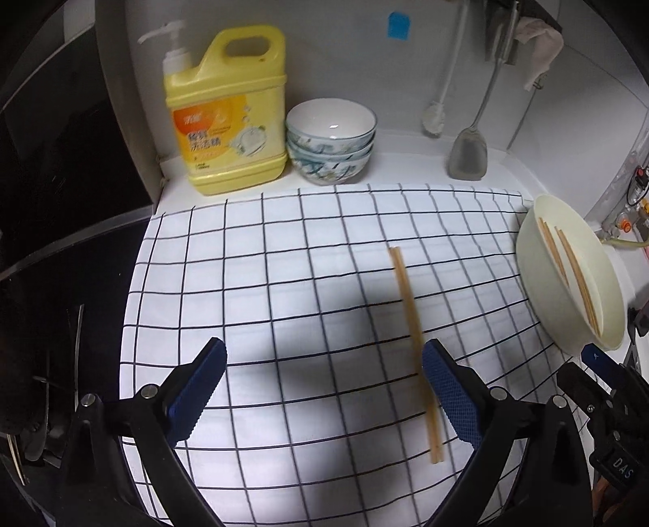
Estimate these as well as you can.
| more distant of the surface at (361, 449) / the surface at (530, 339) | The surface at (530, 339) |
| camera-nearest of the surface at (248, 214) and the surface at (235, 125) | The surface at (235, 125) |
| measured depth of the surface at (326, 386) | 7.9 in |
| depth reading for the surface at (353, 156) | 11.0 in |
